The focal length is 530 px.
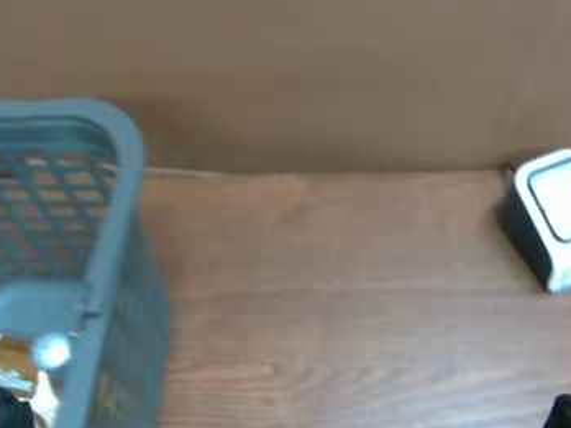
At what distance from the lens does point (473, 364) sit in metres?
0.55

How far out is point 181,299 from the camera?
2.011 feet

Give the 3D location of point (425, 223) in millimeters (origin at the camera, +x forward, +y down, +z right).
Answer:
(642, 12, 168)

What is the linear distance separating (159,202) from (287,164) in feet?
0.57

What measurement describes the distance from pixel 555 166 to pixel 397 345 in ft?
0.82

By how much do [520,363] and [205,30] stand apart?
0.47 m

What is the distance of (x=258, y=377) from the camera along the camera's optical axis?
1.821 ft

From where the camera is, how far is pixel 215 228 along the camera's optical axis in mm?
663

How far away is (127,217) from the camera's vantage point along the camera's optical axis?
337 millimetres

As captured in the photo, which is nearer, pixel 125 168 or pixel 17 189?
pixel 125 168

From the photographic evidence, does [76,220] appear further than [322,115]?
No

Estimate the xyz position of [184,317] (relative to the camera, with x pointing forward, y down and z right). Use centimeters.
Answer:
(59.9, 11.7, -11.5)

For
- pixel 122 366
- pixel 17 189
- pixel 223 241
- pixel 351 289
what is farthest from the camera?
pixel 223 241

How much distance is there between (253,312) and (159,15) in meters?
0.33

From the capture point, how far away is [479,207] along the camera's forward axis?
649mm

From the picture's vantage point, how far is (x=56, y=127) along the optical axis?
15.54 inches

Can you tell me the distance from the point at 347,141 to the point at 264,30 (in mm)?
186

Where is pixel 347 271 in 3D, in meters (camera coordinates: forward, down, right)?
(0.616, 0.067, 0.070)

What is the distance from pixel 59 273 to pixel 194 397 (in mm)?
201

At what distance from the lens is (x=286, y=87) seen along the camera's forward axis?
0.59 m

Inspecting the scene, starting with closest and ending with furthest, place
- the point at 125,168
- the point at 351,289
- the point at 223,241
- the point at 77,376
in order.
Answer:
the point at 77,376 < the point at 125,168 < the point at 351,289 < the point at 223,241

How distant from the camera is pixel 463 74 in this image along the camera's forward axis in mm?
560

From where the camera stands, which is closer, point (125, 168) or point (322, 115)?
point (125, 168)
